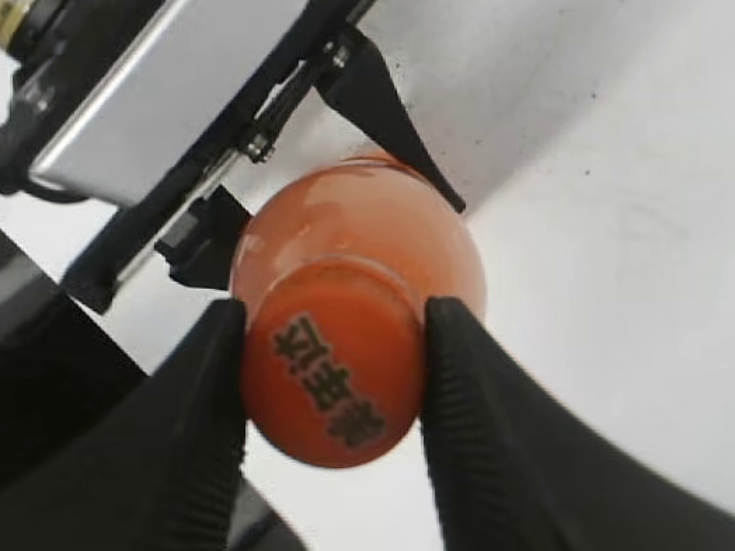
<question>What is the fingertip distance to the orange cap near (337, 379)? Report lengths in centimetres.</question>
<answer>1.7</answer>
